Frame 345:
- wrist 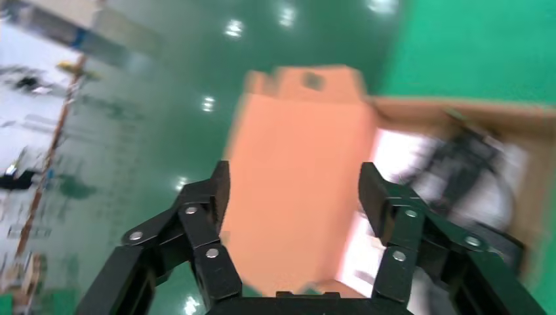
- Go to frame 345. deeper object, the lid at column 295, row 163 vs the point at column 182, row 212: The lid at column 295, row 163
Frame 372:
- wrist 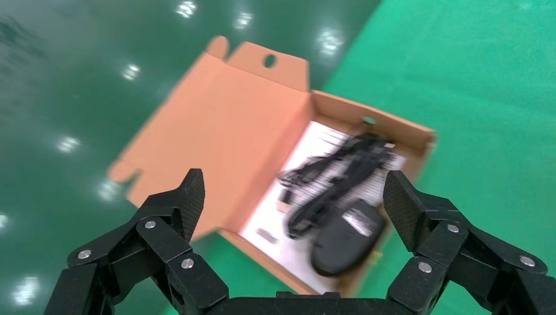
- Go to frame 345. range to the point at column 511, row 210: 219 mm
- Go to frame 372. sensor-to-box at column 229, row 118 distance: 427 mm
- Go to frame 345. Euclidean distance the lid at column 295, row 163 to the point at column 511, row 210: 204 mm
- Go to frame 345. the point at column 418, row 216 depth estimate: 112 mm
